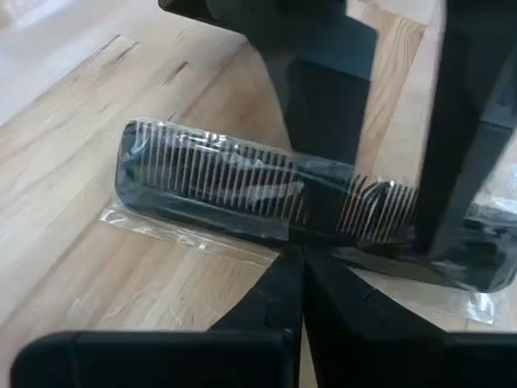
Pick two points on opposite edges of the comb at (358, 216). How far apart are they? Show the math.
True size ~ 12.4 cm
Edges: (119, 160), (507, 252)
Apparent size = sqrt((507 - 119)**2 + (252 - 160)**2) = 399 px
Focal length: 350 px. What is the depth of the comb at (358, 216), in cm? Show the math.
Distance = focal length * true size / apparent size = 350 * 12.4 / 399 = 10.9 cm
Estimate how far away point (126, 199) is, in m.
0.112
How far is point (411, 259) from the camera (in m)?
0.109
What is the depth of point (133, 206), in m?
0.113
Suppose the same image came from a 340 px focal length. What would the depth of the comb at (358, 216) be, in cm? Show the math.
Distance = focal length * true size / apparent size = 340 * 12.4 / 399 = 10.6 cm
